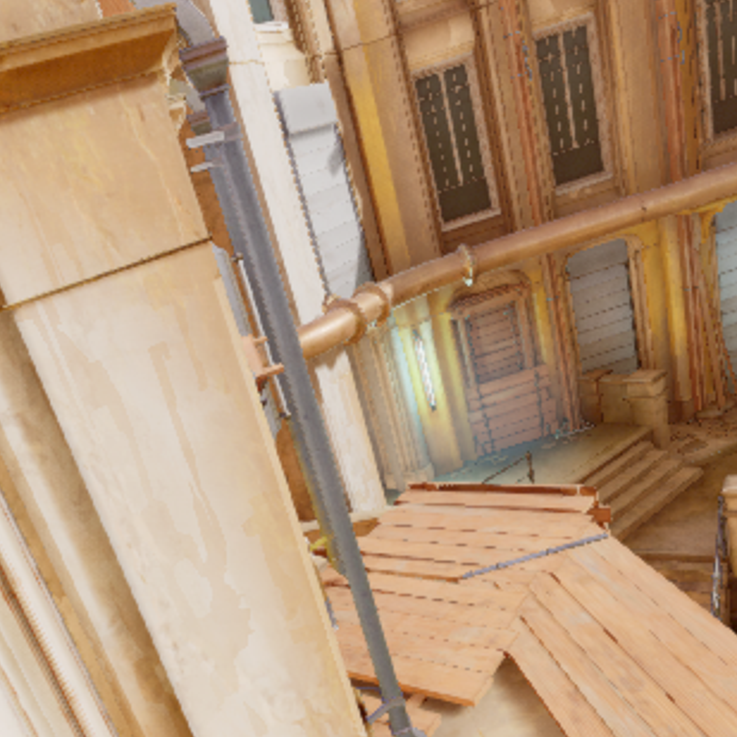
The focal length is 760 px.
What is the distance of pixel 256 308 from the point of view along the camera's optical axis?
22.2 ft

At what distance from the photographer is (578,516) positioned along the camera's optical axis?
7.87m

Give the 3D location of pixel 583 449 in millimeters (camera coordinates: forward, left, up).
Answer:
(15402, -4093, -1707)

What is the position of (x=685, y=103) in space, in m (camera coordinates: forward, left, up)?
(15.88, -5.64, 4.59)

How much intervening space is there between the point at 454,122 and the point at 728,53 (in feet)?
17.4

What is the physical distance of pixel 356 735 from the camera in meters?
4.47

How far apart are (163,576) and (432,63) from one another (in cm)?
1297

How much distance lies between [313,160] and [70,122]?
10.0m

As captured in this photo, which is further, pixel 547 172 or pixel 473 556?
pixel 547 172

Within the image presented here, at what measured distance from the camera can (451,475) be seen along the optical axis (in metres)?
15.7

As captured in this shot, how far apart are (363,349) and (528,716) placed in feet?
33.1

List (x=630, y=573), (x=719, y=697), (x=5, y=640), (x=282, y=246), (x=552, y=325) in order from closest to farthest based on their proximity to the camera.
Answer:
(x=5, y=640), (x=719, y=697), (x=630, y=573), (x=282, y=246), (x=552, y=325)

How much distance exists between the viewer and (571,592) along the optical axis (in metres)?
6.57

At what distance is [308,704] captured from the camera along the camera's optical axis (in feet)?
14.0

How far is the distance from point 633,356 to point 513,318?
2.79 meters

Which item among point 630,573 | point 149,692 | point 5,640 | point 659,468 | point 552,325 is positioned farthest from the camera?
point 552,325

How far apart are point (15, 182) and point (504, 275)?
1313 cm

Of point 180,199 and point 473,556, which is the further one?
point 473,556

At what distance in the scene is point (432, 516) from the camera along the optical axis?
338 inches

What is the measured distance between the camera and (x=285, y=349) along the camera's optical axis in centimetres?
423

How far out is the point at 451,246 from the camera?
51.1 feet

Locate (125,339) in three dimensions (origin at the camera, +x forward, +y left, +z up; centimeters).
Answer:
(358, 116, 12)

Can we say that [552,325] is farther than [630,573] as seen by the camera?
Yes
